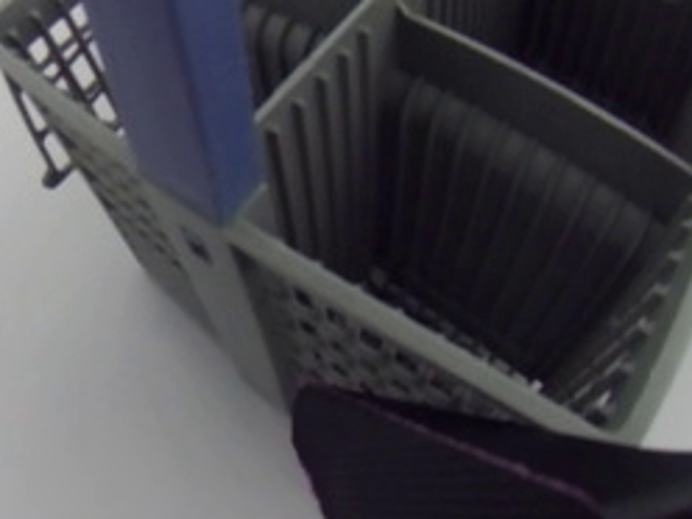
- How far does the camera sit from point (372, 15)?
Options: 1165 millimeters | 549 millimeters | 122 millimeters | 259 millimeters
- 122 millimeters
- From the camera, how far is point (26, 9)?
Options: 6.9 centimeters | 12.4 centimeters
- 12.4 centimeters
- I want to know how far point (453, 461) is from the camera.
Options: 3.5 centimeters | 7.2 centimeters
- 7.2 centimeters
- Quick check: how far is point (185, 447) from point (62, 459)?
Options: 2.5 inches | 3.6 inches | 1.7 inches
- 1.7 inches
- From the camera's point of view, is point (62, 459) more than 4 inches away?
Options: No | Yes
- Yes
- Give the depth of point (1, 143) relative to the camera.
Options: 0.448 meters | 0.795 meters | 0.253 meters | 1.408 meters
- 0.253 meters
